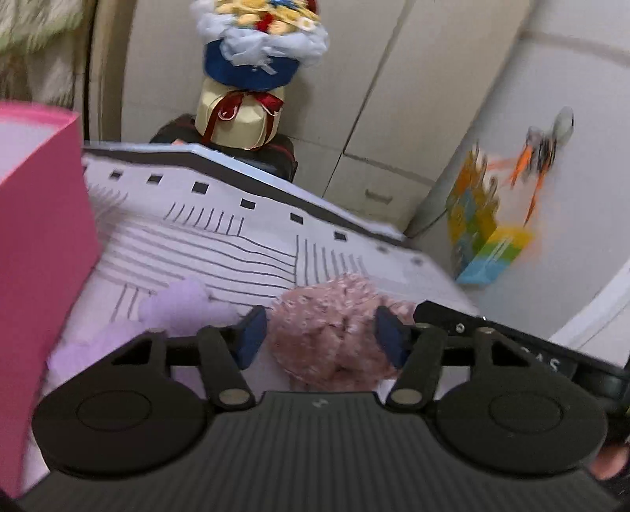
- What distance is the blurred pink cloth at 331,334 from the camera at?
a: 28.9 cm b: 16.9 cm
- b: 16.9 cm
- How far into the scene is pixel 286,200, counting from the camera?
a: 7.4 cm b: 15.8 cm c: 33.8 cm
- c: 33.8 cm
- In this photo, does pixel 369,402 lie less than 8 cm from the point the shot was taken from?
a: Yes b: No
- a: Yes
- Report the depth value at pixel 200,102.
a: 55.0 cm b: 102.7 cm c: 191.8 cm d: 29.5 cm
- a: 55.0 cm
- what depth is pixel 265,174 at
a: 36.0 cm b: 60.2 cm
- a: 36.0 cm
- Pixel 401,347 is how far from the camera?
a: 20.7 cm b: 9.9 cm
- b: 9.9 cm
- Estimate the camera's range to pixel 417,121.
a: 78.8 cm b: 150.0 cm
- a: 78.8 cm
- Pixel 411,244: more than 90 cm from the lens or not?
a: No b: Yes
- a: No
